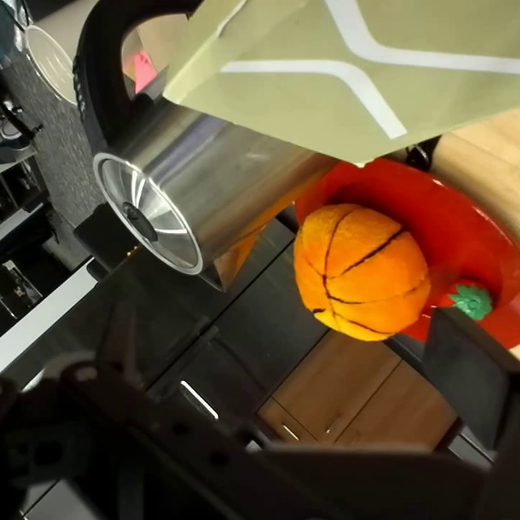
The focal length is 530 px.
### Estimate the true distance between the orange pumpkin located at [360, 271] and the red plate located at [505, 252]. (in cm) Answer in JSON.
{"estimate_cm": 11.9}

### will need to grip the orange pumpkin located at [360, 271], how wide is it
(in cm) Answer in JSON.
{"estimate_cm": 13.6}

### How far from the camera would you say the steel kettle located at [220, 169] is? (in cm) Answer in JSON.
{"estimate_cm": 36.3}

